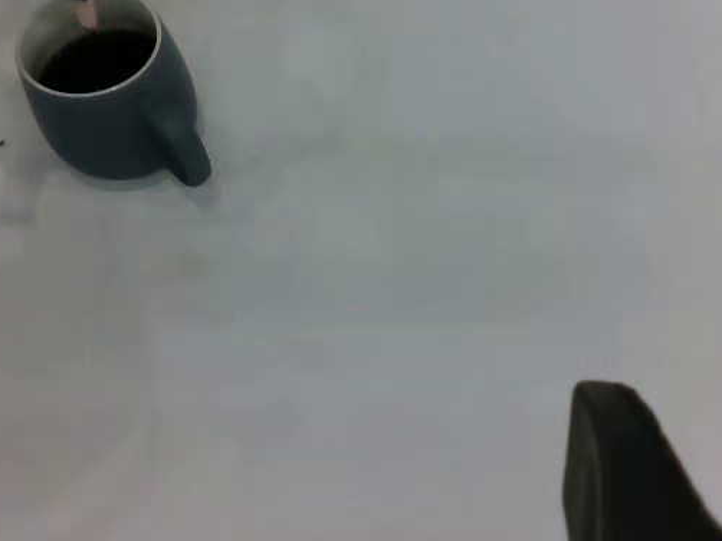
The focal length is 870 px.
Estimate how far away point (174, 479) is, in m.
0.456
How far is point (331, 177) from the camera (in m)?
0.549
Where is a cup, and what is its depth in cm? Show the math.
Location: (104, 115)
Opposite edges: (36, 121), (188, 74)
Size in pixels = √((188 − 36)² + (121 − 74)²) = 159 px
Real size ≈ 9.3 cm
Depth = focal length × real size / size in pixels = 870 × 9.3 / 159 = 50.9 cm
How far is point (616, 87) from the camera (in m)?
0.587
